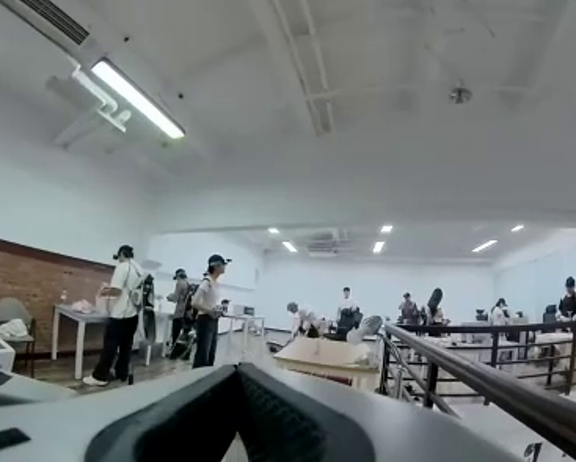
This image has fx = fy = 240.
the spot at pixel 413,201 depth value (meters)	2.72
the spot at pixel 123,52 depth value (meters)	1.73
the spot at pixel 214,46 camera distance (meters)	2.00
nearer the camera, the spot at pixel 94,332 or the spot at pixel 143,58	spot at pixel 143,58
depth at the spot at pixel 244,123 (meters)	3.12
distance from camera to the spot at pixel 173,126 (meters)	2.26
